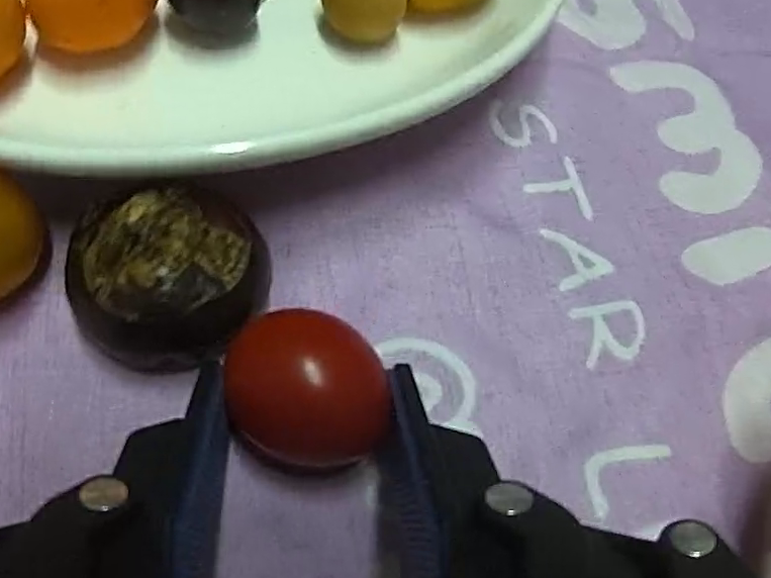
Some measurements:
One person says the dark mangosteen @ (166, 271) is left of the red tomato @ (310, 410) in the camera view; another says right. Which word did the correct person use: right or left?
[1] left
[2] right
Answer: 1
Would the red tomato @ (310, 410) have to shift right in the image to move horizontally toward the dark mangosteen @ (166, 271)?
[1] yes
[2] no
Answer: 2
If the white oval plate @ (204, 146) must leave the photo by the nearest side, which way does it travel, right or left?
[1] left
[2] right
Answer: 1
Is the white oval plate @ (204, 146) closer to the image's right edge than to its left edge?
[1] no
[2] yes
Answer: 1
